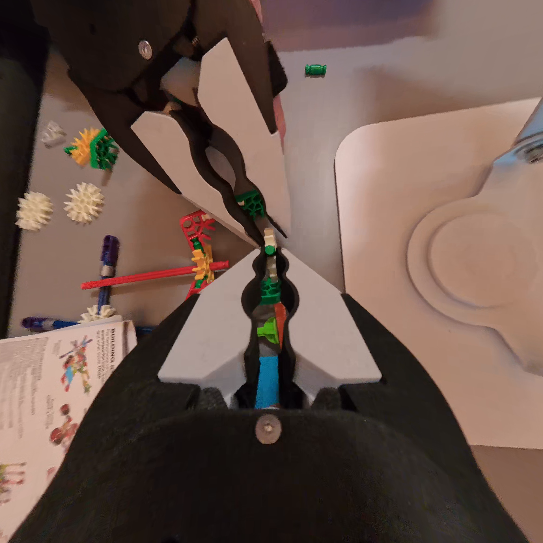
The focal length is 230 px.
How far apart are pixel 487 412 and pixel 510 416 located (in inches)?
0.47

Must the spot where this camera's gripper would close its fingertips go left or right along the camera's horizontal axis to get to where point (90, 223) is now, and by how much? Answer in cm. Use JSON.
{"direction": "left", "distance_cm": 17.2}

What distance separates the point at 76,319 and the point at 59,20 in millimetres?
203

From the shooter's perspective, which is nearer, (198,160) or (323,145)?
(198,160)

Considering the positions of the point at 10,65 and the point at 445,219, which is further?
the point at 10,65

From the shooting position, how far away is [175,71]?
11.6cm

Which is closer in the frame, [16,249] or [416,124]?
[416,124]

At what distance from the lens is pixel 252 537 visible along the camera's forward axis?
0.036m

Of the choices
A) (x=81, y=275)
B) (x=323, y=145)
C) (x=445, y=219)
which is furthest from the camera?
(x=81, y=275)

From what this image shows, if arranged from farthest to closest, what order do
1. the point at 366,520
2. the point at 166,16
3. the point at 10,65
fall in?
the point at 10,65 > the point at 166,16 > the point at 366,520

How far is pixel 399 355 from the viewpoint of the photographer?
2.76 inches

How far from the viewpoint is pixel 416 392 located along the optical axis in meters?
0.060

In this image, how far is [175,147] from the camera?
12.4cm

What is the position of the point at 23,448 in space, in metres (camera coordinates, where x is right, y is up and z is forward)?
(-0.182, -0.130, 0.167)

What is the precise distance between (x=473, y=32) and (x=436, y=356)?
0.826ft

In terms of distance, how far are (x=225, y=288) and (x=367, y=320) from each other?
0.057 meters

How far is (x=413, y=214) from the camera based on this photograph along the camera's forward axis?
16.6 cm

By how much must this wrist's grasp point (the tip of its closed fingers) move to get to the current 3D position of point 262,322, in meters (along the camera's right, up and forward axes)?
(-0.007, -0.054, 0.024)

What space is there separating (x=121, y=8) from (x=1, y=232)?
239 mm

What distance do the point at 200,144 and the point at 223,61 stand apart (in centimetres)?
4.3

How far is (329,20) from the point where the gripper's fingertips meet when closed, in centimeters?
22.1

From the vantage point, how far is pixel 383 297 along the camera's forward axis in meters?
0.161

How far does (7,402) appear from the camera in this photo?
17.5cm

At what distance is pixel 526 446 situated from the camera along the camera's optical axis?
13.5 cm

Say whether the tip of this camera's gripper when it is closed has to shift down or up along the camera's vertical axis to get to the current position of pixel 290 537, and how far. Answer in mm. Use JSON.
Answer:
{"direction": "down", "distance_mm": 57}

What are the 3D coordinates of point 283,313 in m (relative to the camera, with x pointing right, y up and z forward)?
(0.008, -0.028, 0.152)

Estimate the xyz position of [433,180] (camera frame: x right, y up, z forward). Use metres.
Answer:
(0.119, 0.066, 0.167)
